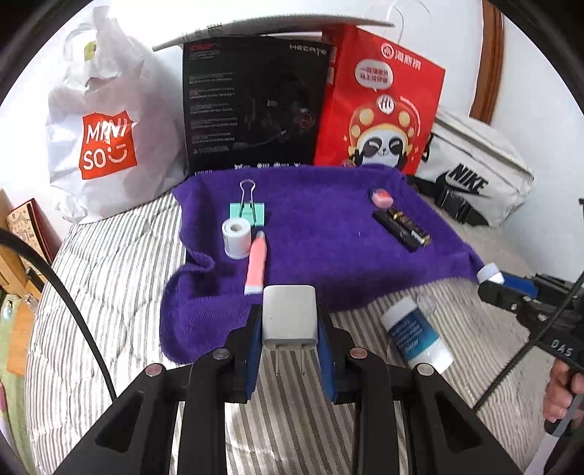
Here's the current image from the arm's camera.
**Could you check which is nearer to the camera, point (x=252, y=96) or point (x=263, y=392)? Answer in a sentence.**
It's point (x=263, y=392).

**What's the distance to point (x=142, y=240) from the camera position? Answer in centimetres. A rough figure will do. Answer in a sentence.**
It's 24 cm away.

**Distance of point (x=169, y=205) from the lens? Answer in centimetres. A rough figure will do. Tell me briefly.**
Approximately 29 cm.

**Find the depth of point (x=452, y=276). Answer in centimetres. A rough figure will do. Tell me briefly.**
Estimated at 24 cm.

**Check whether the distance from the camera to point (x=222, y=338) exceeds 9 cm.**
Yes

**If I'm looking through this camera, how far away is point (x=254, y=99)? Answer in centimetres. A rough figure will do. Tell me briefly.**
Looks like 26 cm.

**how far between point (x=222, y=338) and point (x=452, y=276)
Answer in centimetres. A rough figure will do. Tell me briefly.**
Best guess: 28 cm.

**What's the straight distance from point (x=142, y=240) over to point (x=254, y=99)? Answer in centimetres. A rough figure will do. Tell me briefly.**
About 24 cm apart.

